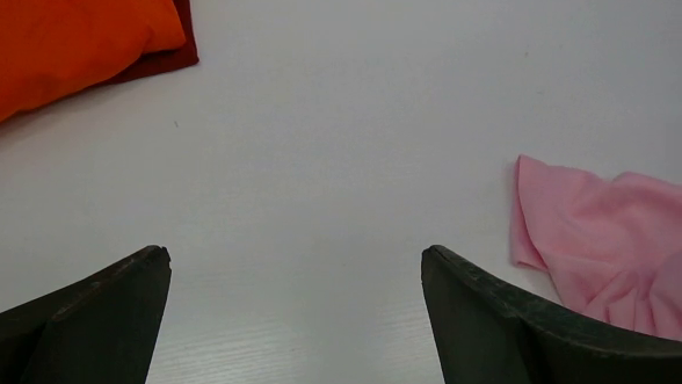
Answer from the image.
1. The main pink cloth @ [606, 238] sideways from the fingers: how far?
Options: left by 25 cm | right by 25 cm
right by 25 cm
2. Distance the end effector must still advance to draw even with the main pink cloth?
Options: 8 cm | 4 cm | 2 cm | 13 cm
13 cm
